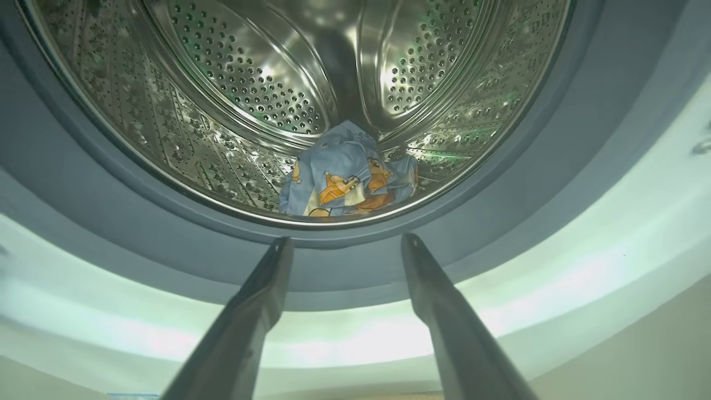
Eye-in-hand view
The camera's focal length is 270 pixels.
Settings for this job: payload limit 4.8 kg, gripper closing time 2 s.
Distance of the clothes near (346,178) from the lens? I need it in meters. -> Close to 0.295 m.
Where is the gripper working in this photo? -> It is at the open front of a washing machine, facing into the drum.
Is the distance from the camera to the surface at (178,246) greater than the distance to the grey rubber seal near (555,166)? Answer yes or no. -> yes
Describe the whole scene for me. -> Two dark gripper fingers point toward the round opening of a front-loading machine. Inside the shiny, perforated drum lies a crumpled blue cloth with an orange cartoon-like print. A grey ring and a pale outer rim surround the opening.
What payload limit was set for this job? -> 4.8 kg
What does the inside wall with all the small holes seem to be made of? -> Shiny metal, likely stainless steel
